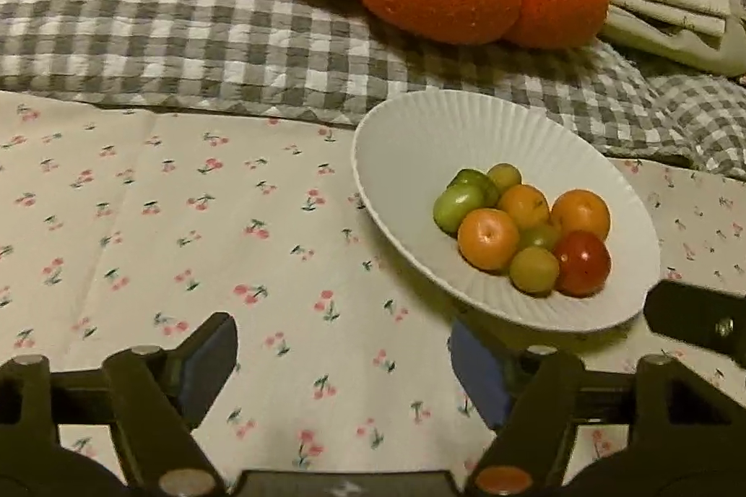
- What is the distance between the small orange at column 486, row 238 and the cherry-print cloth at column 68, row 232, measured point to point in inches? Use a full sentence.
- The real-world distance between the small orange at column 486, row 238 and the cherry-print cloth at column 68, row 232 is approximately 10 inches.
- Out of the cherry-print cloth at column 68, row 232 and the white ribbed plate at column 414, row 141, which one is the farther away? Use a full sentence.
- Of the cherry-print cloth at column 68, row 232 and the white ribbed plate at column 414, row 141, the camera is farther from the white ribbed plate.
